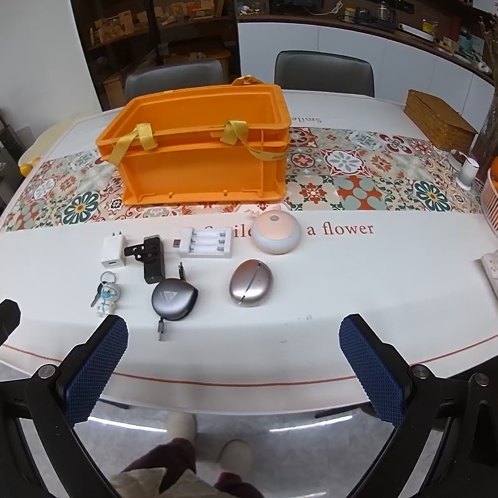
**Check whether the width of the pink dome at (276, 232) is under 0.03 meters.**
no

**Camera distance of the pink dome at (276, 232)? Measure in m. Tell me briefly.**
Its depth is about 0.347 meters.

